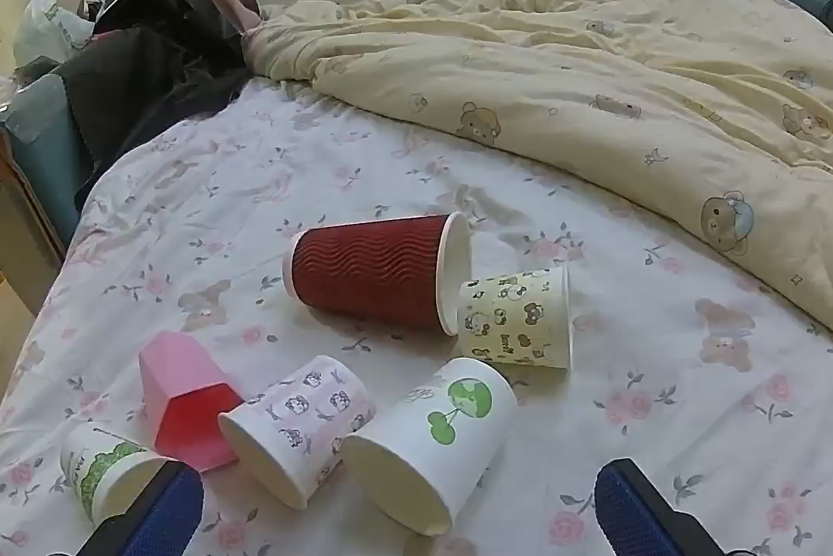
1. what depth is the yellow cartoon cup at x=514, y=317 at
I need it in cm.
Approx. 28.2 centimeters.
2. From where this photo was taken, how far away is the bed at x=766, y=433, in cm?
Approx. 22.7 centimeters.
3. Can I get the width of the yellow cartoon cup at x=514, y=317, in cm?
Approx. 6.9 centimeters.
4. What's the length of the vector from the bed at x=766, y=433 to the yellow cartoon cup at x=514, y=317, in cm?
Approx. 18.3 centimeters.
